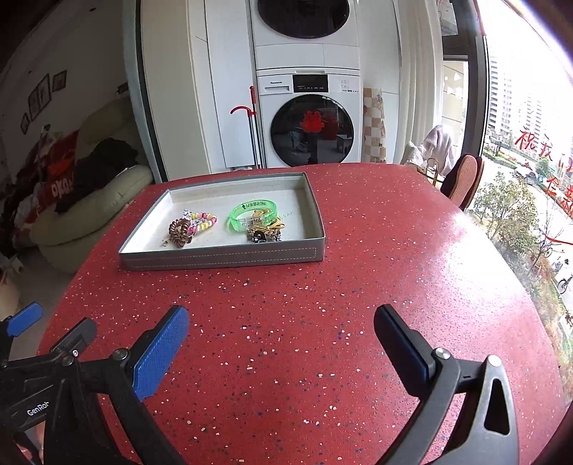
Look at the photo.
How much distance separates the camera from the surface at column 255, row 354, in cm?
It's roughly 18.4 cm from the lens.

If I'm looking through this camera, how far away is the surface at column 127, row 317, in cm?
The camera is 21.6 cm from the surface at column 127, row 317.

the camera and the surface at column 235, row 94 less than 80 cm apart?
no

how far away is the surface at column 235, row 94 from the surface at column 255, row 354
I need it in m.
1.314 m

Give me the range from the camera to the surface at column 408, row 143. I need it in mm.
Depth: 790 mm.

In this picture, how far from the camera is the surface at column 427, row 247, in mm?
That's 269 mm.

